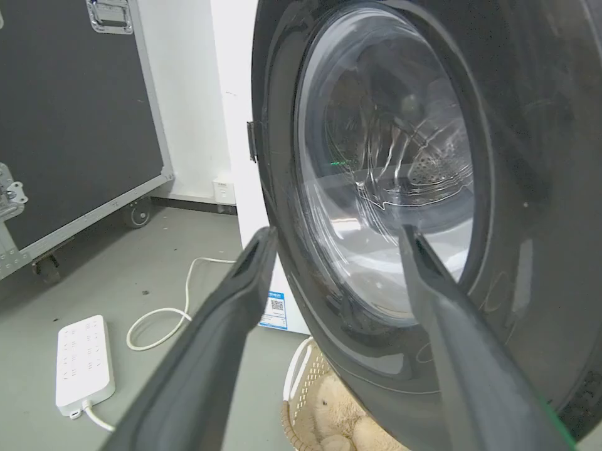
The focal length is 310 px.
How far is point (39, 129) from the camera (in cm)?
72.8
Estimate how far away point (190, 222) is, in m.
1.20
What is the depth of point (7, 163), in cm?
66.8
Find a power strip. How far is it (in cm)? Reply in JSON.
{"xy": [84, 374], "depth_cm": 59.2}
